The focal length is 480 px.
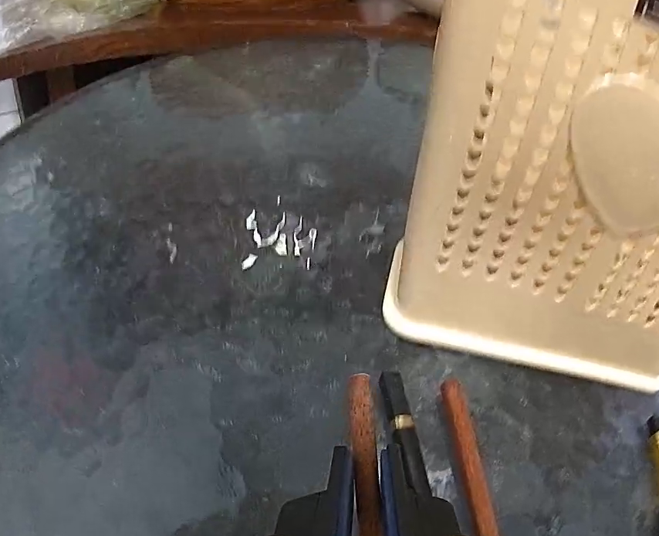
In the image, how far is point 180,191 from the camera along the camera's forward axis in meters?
0.26

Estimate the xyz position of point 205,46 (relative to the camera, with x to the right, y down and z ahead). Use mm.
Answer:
(-169, -301, 574)

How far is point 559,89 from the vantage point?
0.11m

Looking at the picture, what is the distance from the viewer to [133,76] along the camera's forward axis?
408 millimetres

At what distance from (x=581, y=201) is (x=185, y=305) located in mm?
155

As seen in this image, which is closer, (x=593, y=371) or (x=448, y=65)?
(x=448, y=65)

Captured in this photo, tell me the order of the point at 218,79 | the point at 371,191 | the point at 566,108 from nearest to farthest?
the point at 566,108 → the point at 371,191 → the point at 218,79

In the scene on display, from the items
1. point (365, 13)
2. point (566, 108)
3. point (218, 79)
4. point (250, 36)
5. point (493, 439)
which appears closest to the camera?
point (566, 108)

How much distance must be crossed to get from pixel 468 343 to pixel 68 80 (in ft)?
2.27

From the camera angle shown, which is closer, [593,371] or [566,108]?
[566,108]

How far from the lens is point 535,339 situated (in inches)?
6.75

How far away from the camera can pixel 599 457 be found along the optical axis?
0.482ft

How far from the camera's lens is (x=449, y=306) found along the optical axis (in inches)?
6.79

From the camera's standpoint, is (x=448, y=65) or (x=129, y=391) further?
(x=129, y=391)

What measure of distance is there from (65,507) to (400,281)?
0.479 feet

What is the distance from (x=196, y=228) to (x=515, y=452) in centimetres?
17.8

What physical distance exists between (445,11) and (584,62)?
3.8 centimetres

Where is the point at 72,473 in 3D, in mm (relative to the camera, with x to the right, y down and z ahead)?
(-90, 66, 134)

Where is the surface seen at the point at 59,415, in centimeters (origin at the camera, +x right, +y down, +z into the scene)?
(-10.2, 5.0, 15.0)

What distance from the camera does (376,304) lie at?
0.20 metres

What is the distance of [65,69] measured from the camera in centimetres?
58.2

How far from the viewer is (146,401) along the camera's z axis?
158 mm

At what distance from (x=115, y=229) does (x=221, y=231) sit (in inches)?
2.29
